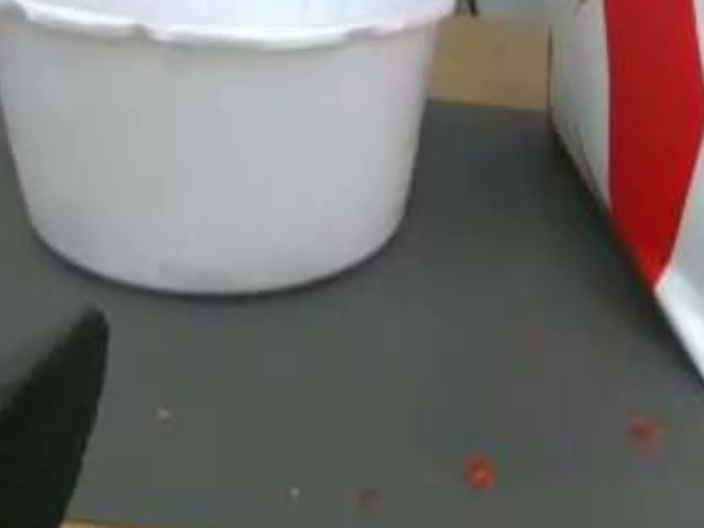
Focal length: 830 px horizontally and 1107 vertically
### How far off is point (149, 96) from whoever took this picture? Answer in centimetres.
31.7cm

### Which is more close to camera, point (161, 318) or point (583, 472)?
Point (583, 472)

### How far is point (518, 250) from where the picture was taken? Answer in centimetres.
41.6cm

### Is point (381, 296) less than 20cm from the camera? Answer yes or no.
No

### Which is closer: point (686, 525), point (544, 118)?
Point (686, 525)

